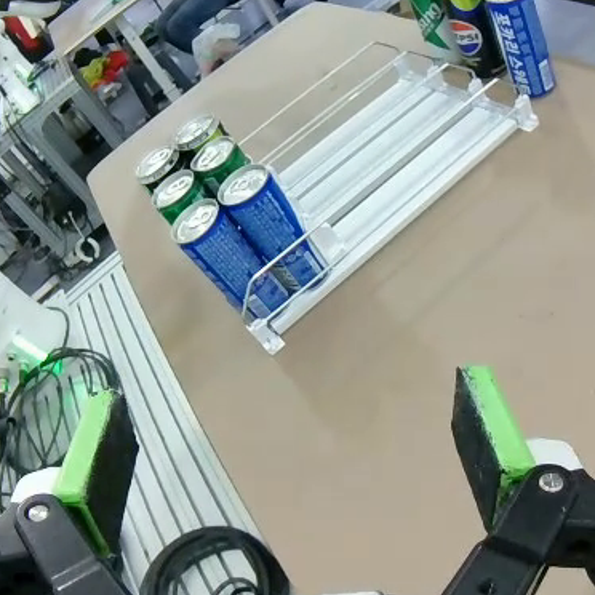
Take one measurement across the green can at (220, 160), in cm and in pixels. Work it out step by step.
Real span ≈ 4.7 cm
Endpoints: (200, 179), (235, 146)
Apparent span = √((235 − 200)² + (179 − 146)²) = 48 px
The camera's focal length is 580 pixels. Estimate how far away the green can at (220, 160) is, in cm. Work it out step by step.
Distance = focal length × real span / apparent span = 580 × 4.7 / 48 = 56.8 cm
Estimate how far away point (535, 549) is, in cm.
7.8
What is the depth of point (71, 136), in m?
2.91
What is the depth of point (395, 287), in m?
0.54
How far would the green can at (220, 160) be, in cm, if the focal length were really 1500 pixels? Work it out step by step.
Distance = focal length × real span / apparent span = 1500 × 4.7 / 48 = 146.9 cm
